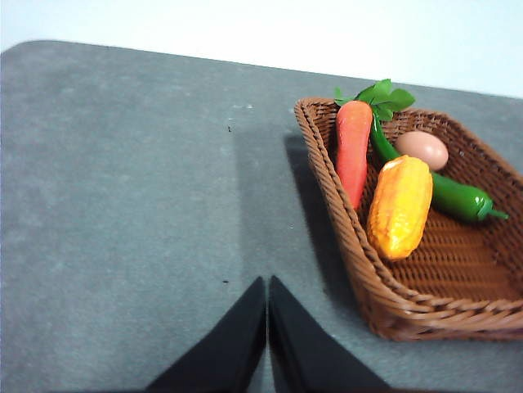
The separation between the fingertips and the carrot @ (353, 149) measures 26.8 cm.
In the left-right direction, the green pepper @ (458, 197) is displaced from the claw by 17.5 cm to the right.
The end effector points straight at the basket @ (425, 305) after shifting 8.3 cm to the right and 5.3 cm down.
Taken left-right from the claw, the corn @ (400, 207) is located 10.0 cm to the right.
Along the tool axis, the green pepper @ (458, 197) sits beyond the tool tip by 21.8 cm.
For the fingertips to be even with the basket @ (425, 305), the arm must advance 6.1 cm.
